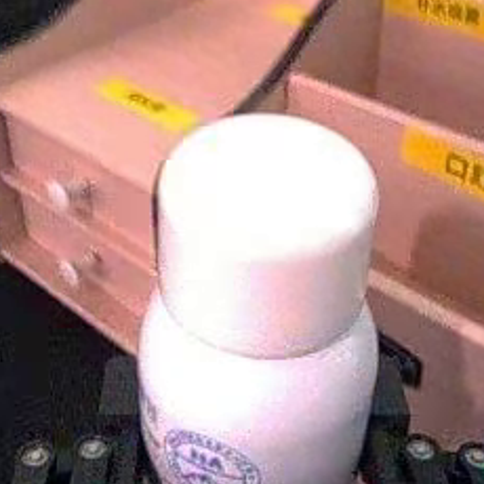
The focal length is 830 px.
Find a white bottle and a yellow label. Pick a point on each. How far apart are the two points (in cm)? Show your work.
White bottle: pixel (255, 358), depth ≈ 12.4 cm
Yellow label: pixel (424, 152), depth ≈ 26.4 cm
Gap across the image ≈ 6.7 cm
Depth gap = 26.4 − 12.4 = 14.0 cm
Straight-line distance = √(gap across the image² + depth gap²) = √(6.7² + 14.0²) = 15.5 cm
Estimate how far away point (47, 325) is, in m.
0.338
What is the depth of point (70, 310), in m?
0.344
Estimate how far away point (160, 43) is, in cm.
37.1
